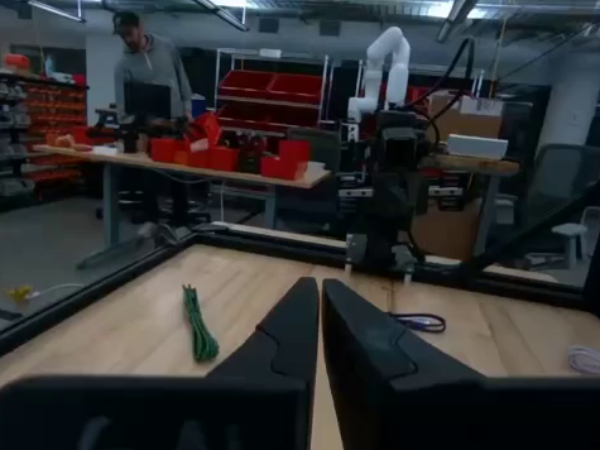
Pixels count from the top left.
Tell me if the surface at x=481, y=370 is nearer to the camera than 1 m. yes
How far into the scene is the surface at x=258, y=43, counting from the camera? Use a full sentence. The distance between the camera and the surface at x=258, y=43 comes out to 4.87 m.
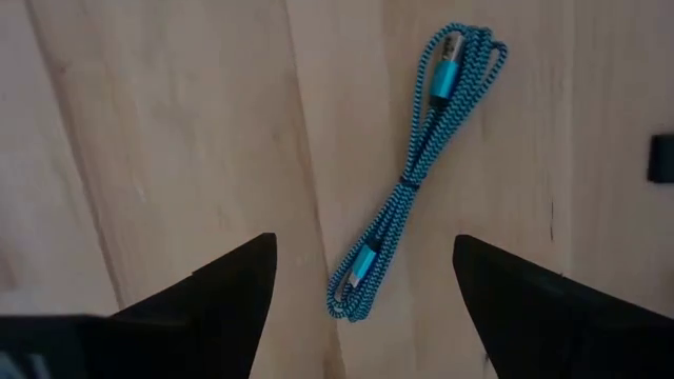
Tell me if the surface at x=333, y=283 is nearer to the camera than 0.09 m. no
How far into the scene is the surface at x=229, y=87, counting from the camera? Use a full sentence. The distance between the camera and the surface at x=229, y=87 comes out to 0.18 m.
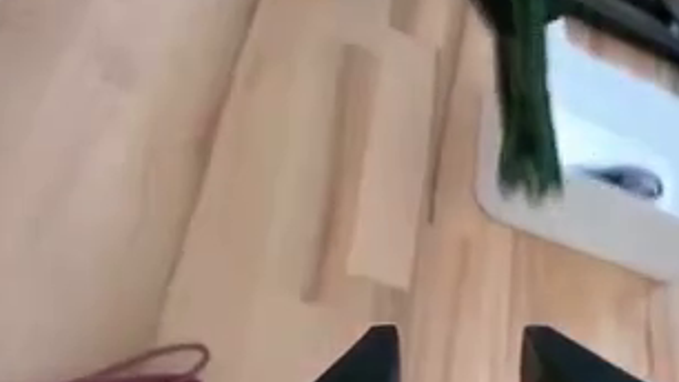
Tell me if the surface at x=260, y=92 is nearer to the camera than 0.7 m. yes
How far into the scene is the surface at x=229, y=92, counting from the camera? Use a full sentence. The distance between the camera and the surface at x=229, y=92 comes out to 0.46 m.
